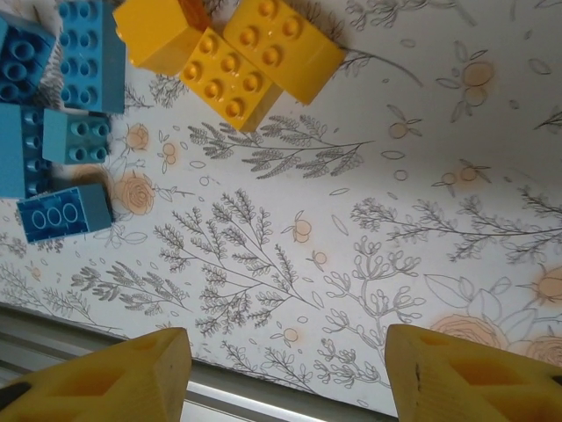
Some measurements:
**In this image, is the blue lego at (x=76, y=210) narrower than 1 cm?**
no

